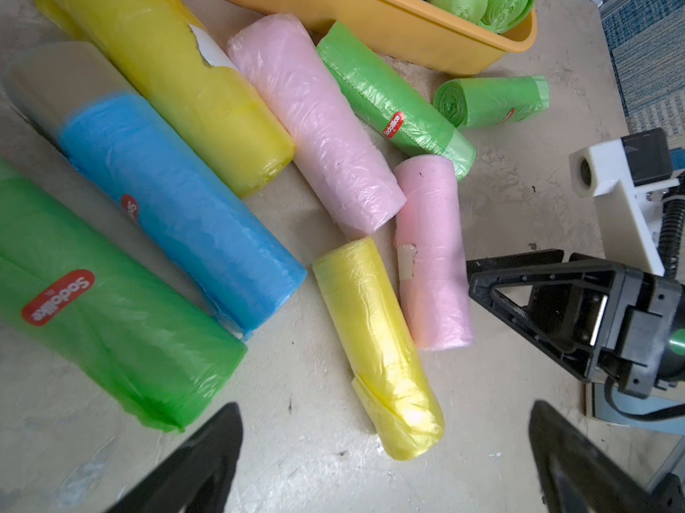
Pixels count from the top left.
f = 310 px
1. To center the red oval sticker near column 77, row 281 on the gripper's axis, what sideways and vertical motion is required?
12.4 centimetres to the left, 1.9 centimetres up.
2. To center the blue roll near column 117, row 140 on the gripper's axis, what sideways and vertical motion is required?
12.0 centimetres to the left, 6.4 centimetres up.
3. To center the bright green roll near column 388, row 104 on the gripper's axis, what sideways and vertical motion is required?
0.1 centimetres to the right, 7.0 centimetres up.
